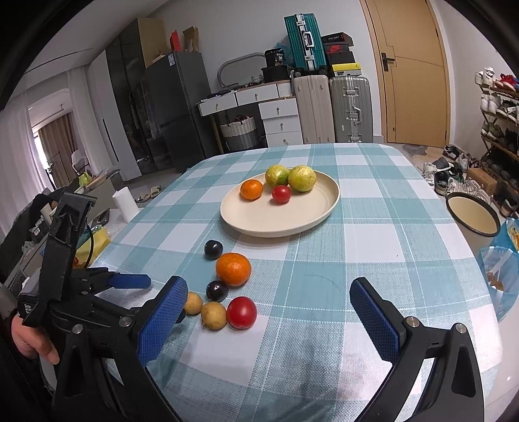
Is the 0.02 meters opening of the gripper too small for the tomato @ (281, 194)? Reply YES or NO.
YES.

Is the small orange @ (251, 189) thinner than 0.083 meters in width? Reply YES or NO.
YES.

Please state how far the tomato @ (281, 194) has to travel left/right, up/down and forward/back, in directions relative to the camera, to get to the small orange @ (251, 189).
0.050 meters left, 0.013 meters up, 0.027 meters forward.

